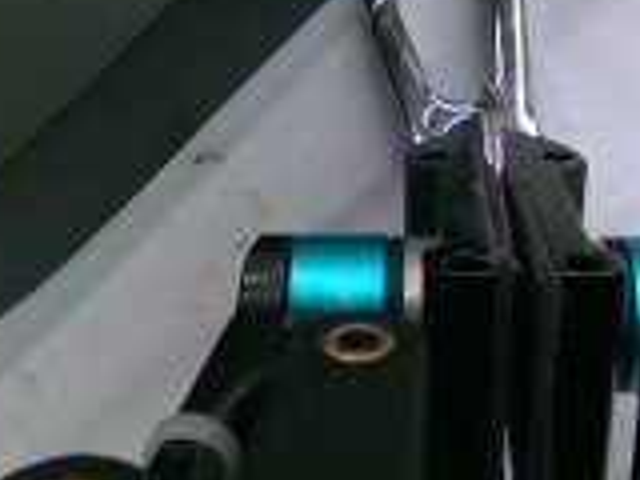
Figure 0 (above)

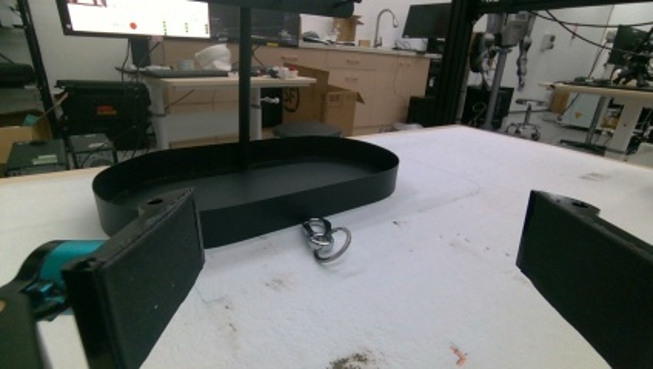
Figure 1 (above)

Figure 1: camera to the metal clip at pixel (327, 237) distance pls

Approximately 248 millimeters.

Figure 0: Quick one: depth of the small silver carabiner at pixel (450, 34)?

Approximately 127 millimeters.

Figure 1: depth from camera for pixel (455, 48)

Approximately 1436 millimeters.

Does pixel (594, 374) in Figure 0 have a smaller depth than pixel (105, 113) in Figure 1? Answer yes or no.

Yes.

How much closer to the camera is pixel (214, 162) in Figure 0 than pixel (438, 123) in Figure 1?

1442 millimeters.

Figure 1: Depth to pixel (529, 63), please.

Approximately 4027 millimeters.

